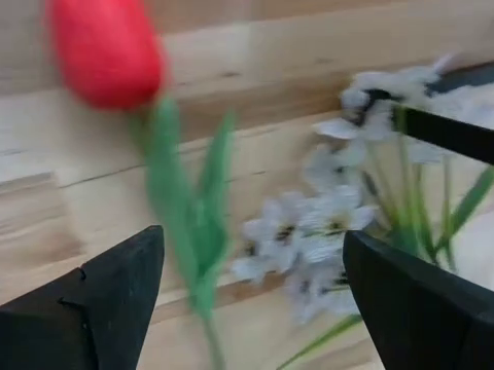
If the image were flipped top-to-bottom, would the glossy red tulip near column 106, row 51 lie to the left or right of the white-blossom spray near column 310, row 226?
left
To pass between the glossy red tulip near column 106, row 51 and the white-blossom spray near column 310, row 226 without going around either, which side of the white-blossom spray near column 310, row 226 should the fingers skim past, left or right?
left
